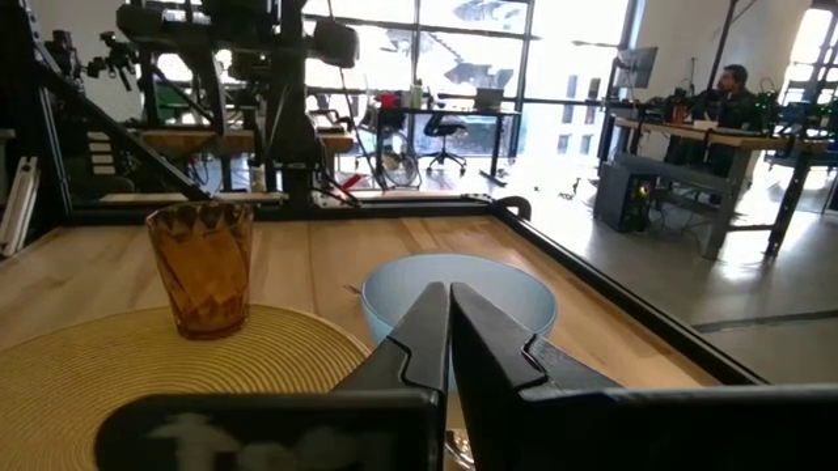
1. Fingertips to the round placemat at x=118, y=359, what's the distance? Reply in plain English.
The straight-line distance between the gripper tips and the round placemat at x=118, y=359 is 378 millimetres.
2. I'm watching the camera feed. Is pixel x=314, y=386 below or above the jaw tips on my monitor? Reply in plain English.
In the picture, pixel x=314, y=386 is below the jaw tips.
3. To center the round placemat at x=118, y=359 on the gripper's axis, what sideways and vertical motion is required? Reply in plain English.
The sideways and vertical offset from the gripper's axis to the round placemat at x=118, y=359 is 265 millimetres left and 174 millimetres down.
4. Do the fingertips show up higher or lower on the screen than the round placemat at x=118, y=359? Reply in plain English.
In the 2D image, the fingertips appear higher than the round placemat at x=118, y=359.
